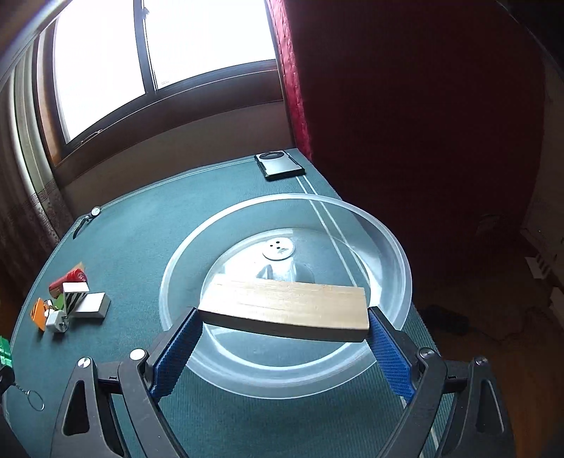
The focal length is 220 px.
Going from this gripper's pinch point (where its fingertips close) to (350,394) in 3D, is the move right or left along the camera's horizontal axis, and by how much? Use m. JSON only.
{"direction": "right", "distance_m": 0.047}

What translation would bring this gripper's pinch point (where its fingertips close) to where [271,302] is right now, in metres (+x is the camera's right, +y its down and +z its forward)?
(-0.007, -0.009, -0.022)

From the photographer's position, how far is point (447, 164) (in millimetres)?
484

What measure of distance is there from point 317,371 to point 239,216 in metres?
0.198

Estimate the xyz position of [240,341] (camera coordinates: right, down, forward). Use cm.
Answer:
(-3.6, 7.7, 16.6)

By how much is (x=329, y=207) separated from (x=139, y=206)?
409mm

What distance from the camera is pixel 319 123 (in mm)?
401

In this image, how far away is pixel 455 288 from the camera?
0.841 metres

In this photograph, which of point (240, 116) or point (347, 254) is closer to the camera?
point (347, 254)

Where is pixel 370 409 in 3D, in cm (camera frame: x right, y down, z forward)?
(6.2, 11.5, 11.4)

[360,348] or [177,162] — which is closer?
[360,348]

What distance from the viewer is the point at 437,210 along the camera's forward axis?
0.580 meters

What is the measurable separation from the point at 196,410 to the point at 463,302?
1.163m

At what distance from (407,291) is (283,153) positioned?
0.442m

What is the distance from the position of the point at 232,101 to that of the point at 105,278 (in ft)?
1.951

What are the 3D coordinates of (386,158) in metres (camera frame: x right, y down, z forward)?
(0.253, -0.221, 0.457)

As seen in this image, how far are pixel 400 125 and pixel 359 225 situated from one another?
37.8 centimetres

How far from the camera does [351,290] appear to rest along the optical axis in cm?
11.2

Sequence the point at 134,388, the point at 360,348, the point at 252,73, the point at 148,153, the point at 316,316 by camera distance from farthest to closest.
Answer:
the point at 148,153, the point at 252,73, the point at 360,348, the point at 316,316, the point at 134,388

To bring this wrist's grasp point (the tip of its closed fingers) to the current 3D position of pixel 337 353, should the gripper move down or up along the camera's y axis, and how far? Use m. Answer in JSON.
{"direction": "down", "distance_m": 0.042}

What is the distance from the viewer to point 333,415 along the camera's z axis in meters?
0.116

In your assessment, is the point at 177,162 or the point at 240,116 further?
the point at 177,162

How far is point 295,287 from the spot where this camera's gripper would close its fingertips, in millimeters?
23

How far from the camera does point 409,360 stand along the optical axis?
65mm

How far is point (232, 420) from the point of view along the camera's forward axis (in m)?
0.118

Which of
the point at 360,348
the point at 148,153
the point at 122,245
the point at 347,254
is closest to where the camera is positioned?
the point at 360,348

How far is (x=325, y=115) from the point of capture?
15.30 inches
